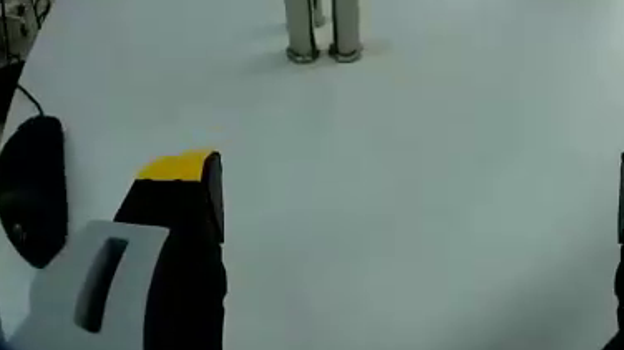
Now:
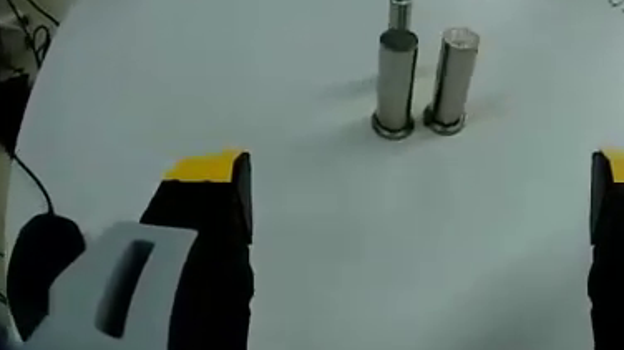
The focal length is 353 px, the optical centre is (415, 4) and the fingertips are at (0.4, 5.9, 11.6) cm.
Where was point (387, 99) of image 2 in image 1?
[294, 31]
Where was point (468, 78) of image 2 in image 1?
[357, 15]
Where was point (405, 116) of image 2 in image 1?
[310, 46]
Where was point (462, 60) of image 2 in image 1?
out of view
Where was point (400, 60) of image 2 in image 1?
out of view
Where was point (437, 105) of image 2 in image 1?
[335, 38]
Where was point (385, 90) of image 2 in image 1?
[292, 23]
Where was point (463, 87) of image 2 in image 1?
[354, 22]
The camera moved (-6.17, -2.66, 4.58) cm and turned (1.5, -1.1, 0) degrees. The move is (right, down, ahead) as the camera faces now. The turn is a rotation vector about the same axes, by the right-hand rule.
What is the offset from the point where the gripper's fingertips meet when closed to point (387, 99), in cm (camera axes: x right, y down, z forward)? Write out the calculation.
In image 1: (294, 31)
Lens distortion: small
Corrected for the turn = (294, 31) rotated by (-1.5, 1.1, 0) degrees = (301, 40)
Shift in x = 301 - 387 = -86 px
Pixels from centre = 301 - 415 = -114 px
Depth = (focal length * move right - pixels from centre * move ahead) / shift = (353 * (-6.17) - (-114) * 4.58) / (-86) = (-2178.01 - (-522.12)) / (-86) = -1655.89 / (-86) = 19.3 cm
Right of the camera ~ -1.6 cm
Down from the camera ~ 5.4 cm
Offset = (right, down, depth) - fingertips = (-1.6, 5.4, 19.3) - (0.4, 5.9, 11.6) = (-2.0, -0.5, 7.7) cm
Would the fingertips close on that exact spot? no
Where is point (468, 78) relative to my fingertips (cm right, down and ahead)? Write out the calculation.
In image 1: (357, 15)
Lens distortion: small
Corrected for the turn = (357, 15) rotated by (-1.5, 1.1, 0) degrees = (364, 24)
Shift in x = 364 - 468 = -104 px
Pixels from centre = 364 - 415 = -51 px
Depth = (focal length * move right - pixels from centre * move ahead) / shift = (353 * (-6.17) - (-51) * 4.58) / (-104) = (-2178.01 - (-233.58)) / (-104) = -1944.43 / (-104) = 18.7 cm
Right of the camera ~ 2.9 cm
Down from the camera ~ 4.1 cm
Offset = (right, down, depth) - fingertips = (2.9, 4.1, 18.7) - (0.4, 5.9, 11.6) = (2.5, -1.8, 7.1) cm
Would the fingertips close on that exact spot? no
